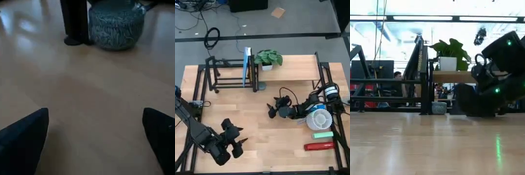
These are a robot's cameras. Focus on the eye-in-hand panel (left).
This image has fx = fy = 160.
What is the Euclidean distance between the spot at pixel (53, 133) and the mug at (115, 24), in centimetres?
They're about 12 centimetres apart.

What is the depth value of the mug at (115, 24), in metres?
The camera is 0.16 metres from the mug at (115, 24).

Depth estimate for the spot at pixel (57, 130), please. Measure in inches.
Around 4 inches.

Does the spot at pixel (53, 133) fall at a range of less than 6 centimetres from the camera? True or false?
False.

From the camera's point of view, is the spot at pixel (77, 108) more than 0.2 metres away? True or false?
False.

